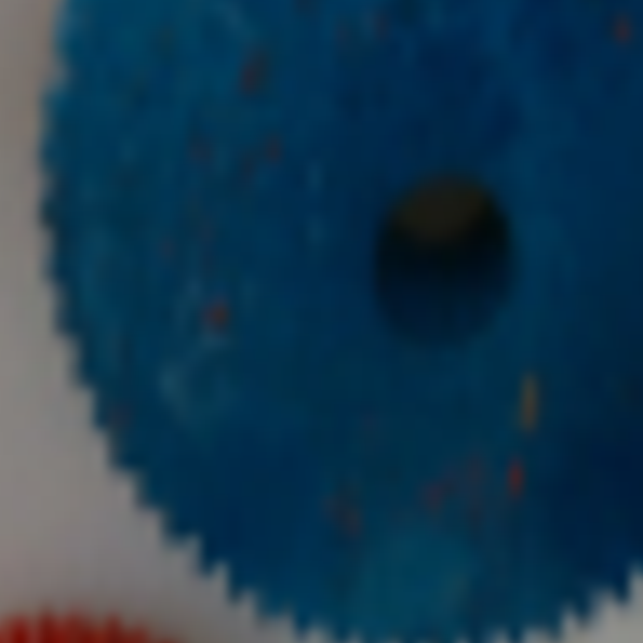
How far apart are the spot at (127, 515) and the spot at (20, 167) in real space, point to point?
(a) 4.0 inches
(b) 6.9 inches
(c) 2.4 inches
(a) 4.0 inches
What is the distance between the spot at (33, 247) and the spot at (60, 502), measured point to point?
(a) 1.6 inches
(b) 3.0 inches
(b) 3.0 inches
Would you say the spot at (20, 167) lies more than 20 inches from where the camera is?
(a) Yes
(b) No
(b) No
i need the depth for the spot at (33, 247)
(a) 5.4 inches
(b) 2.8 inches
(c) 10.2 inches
(c) 10.2 inches
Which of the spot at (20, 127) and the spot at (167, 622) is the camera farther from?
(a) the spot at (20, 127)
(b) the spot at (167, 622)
(b) the spot at (167, 622)
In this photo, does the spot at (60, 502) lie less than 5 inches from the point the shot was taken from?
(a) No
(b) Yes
(a) No
